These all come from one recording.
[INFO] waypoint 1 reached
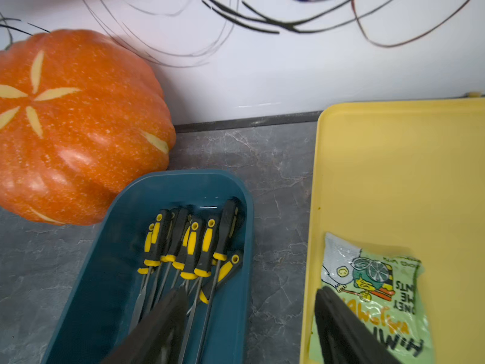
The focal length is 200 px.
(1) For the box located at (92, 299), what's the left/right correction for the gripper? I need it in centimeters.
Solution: left: 16.2 cm
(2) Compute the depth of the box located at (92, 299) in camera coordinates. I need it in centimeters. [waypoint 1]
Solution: 20.6 cm
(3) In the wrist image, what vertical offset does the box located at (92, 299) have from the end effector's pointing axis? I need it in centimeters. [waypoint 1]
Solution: down: 10.4 cm
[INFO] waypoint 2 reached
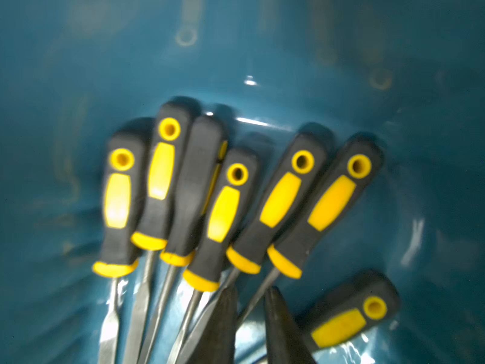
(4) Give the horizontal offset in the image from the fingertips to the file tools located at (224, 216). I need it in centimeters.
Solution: left: 1.2 cm
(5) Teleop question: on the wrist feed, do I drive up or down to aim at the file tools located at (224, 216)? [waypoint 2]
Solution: up
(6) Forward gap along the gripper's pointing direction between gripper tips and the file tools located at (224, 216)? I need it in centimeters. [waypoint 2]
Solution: 0.7 cm
